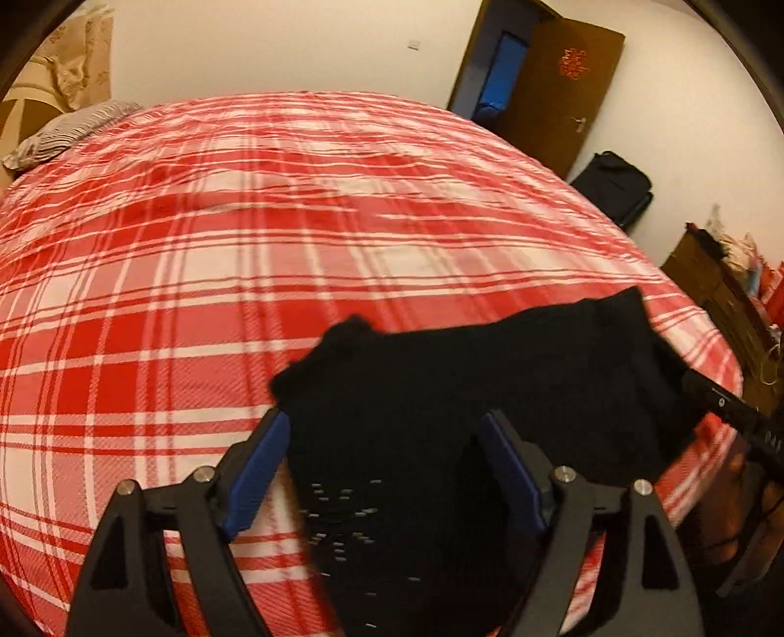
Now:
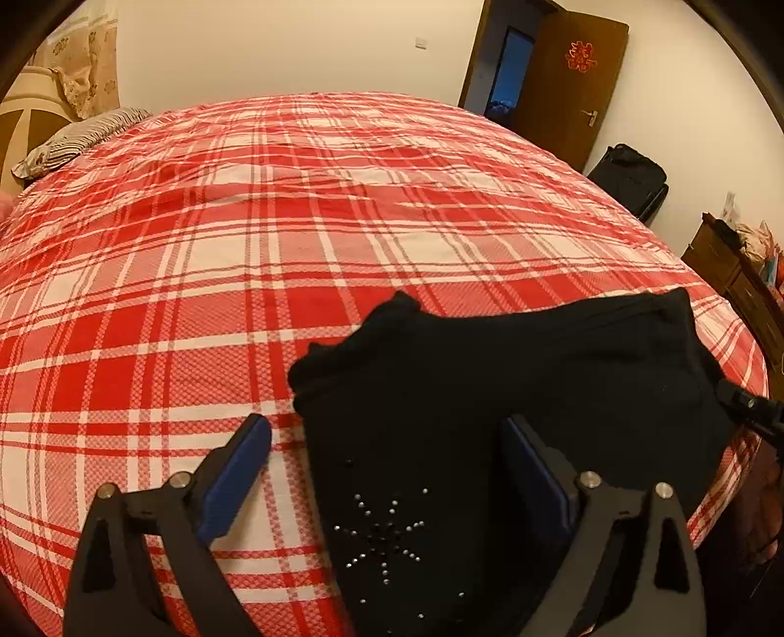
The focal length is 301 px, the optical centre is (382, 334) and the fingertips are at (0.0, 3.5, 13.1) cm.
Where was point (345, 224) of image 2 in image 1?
[330, 237]
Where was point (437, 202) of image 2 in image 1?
[419, 213]
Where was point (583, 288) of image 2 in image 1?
[553, 301]
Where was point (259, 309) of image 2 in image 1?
[252, 320]
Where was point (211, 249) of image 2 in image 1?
[205, 259]
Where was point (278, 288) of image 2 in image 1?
[269, 300]
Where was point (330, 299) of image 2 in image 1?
[316, 311]
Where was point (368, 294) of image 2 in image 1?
[350, 307]
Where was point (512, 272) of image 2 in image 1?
[486, 284]
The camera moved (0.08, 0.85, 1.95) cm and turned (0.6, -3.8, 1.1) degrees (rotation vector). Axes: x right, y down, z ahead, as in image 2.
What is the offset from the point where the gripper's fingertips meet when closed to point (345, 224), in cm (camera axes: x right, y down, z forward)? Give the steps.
Same point in image 1: (330, 237)
Lens distortion: small
Without the rotation = (330, 237) rotated by (-0.6, 3.8, -1.1) degrees = (349, 242)
Parallax in y = 242 - 224 = 18 px
Pixels from centre = 242 - 334 = -92 px
Depth = (focal length * move down - pixels from centre * move ahead) / parallax = (301 * 0.85 - (-92) * 1.95) / 18 = (255.85 - (-179.4)) / 18 = 435.25 / 18 = 24.2 cm
Right of the camera ≈ -3.2 cm
Down from the camera ≈ -9.3 cm
From the fingertips = (right, down, depth) - fingertips = (-3.2, -9.3, 24.2) - (0.0, 3.5, 13.1) = (-3.2, -12.8, 11.1) cm
Between the fingers? no
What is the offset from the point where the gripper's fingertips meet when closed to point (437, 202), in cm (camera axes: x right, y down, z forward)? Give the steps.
Same point in image 1: (419, 213)
Lens distortion: too large to triangulate
Depth ≈ 29.8 cm
Right of the camera ≈ 5.9 cm
Down from the camera ≈ -14.3 cm
From the fingertips = (right, down, depth) - fingertips = (5.9, -14.3, 29.8) - (0.0, 3.5, 13.1) = (5.9, -17.8, 16.7) cm
Between the fingers? no
